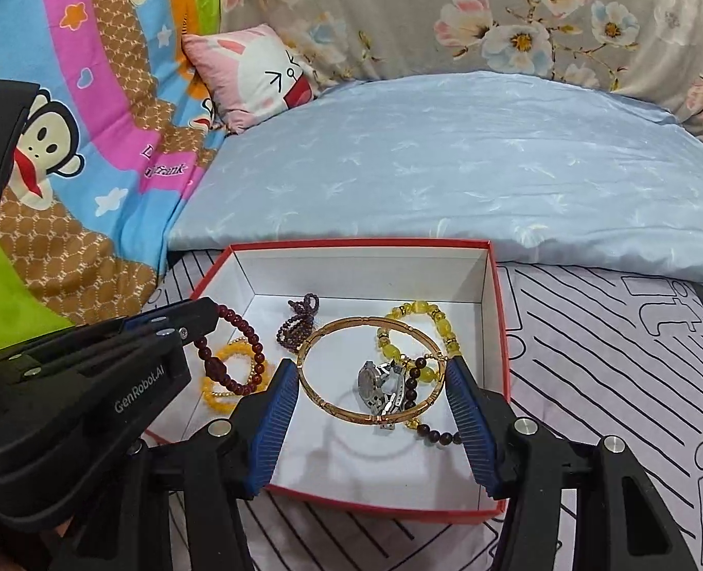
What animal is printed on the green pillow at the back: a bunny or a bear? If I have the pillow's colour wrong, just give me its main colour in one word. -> Pink
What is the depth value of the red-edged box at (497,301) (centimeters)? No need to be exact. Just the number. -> 18
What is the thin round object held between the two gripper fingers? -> It is a gold-coloured bangle.
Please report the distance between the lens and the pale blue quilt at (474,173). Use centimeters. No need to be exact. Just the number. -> 36
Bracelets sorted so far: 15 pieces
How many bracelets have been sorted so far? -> 15 pieces
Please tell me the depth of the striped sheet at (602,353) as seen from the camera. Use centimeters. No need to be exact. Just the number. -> 19
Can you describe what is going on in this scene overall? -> A black gripper is working over an open box of jewellery set on a bed. The box contains beaded bracelets and a silver-coloured watch-like piece. Around it are patterned bedding, a pale blue cover and colourful fabric with a cartoon monkey.
